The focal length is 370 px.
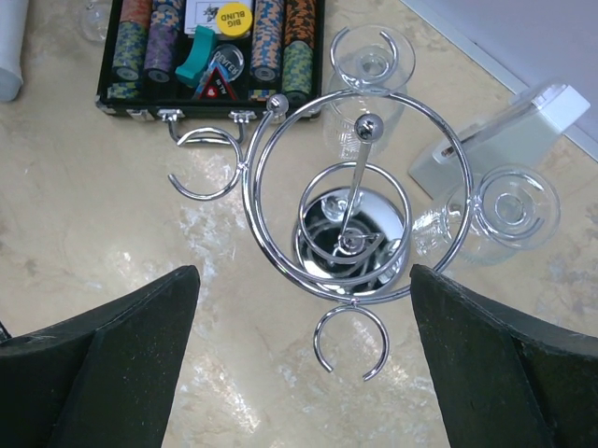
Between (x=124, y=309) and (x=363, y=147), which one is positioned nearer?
(x=124, y=309)

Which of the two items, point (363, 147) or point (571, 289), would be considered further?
point (571, 289)

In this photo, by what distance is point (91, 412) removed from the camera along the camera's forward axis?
7.7 centimetres

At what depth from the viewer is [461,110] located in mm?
497

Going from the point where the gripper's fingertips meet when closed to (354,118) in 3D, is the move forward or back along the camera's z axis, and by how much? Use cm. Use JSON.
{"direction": "forward", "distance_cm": 14.0}

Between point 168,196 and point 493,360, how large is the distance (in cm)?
47.1

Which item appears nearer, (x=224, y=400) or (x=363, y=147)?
(x=363, y=147)

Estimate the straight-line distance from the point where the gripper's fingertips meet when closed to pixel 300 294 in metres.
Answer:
0.315

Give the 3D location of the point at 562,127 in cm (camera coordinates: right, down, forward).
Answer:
(19.6, -7.9, 27.9)

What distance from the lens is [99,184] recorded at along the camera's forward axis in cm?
49.6

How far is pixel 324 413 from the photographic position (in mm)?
431

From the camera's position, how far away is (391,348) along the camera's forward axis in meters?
0.441

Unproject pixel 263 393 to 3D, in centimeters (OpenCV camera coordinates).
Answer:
(-5.1, 19.6, 43.7)

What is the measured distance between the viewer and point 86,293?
0.468m

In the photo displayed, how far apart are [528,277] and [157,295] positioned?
46.9cm

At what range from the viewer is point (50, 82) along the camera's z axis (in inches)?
20.81

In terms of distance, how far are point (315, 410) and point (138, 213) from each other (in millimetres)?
336

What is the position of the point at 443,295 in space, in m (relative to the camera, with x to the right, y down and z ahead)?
(0.042, 0.020, 0.113)

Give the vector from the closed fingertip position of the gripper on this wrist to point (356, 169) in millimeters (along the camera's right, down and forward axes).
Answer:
(31, -54, 68)

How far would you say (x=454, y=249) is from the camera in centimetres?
23.1

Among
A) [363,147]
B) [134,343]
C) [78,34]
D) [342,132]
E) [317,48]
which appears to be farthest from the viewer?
[78,34]

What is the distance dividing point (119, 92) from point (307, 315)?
1.224ft

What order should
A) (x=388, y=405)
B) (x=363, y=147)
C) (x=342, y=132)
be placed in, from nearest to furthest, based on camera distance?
(x=363, y=147) < (x=342, y=132) < (x=388, y=405)

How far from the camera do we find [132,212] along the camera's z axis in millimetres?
487

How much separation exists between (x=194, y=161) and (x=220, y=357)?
25.6 cm

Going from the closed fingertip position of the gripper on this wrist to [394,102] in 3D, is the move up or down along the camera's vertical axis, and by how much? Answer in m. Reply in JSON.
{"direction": "up", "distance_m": 0.112}

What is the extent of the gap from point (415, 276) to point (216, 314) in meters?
0.360
